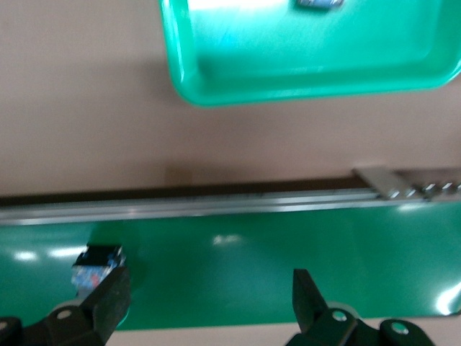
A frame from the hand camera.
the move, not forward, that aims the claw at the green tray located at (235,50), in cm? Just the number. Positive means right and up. (1.5, 15.9)
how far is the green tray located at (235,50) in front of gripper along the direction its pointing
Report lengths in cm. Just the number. 10.3
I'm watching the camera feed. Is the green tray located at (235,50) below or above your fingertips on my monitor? above
